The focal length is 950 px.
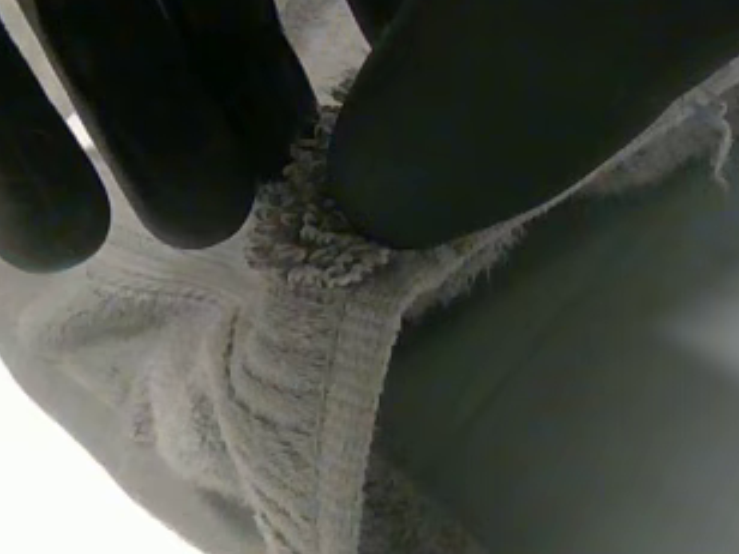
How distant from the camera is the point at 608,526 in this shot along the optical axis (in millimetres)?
165

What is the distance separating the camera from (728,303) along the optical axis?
17.8cm

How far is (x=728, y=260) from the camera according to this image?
0.18 meters

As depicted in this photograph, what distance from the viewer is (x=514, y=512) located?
0.18 m

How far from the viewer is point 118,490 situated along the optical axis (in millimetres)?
278

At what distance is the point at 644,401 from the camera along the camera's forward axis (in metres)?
0.18

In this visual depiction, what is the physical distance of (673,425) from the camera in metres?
0.17

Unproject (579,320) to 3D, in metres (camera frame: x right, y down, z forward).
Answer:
(0.043, 0.009, 0.198)

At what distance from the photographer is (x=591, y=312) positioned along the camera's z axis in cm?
19.6

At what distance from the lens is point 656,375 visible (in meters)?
0.18

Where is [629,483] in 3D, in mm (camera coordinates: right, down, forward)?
(45, 36, 168)

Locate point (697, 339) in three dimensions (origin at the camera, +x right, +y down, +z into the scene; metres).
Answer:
(0.060, 0.011, 0.178)
